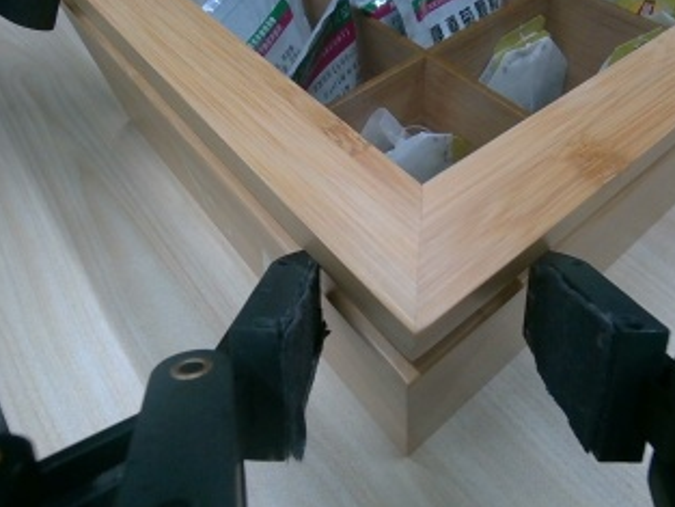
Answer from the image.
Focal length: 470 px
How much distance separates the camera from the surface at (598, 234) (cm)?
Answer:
about 11.3cm
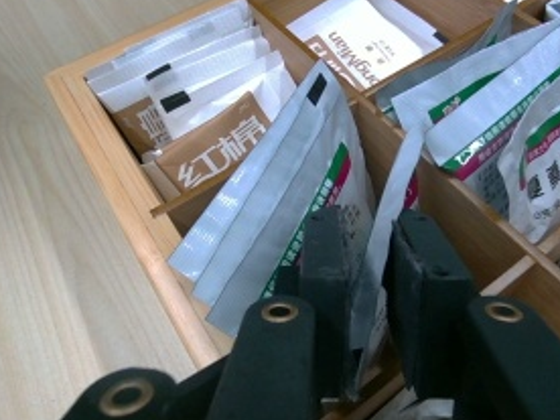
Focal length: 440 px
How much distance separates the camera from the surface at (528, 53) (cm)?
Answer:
about 12.1cm
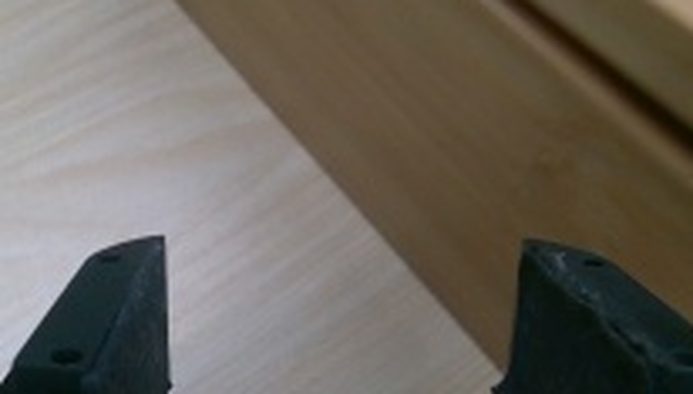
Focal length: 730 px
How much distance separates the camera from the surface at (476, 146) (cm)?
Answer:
about 13.5cm
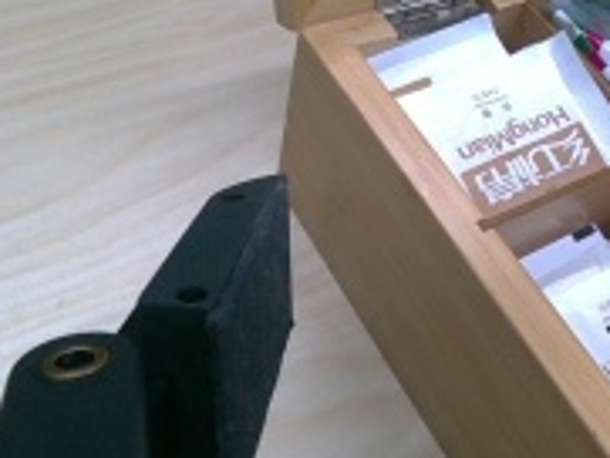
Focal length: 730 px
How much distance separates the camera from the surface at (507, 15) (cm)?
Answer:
about 22.9cm
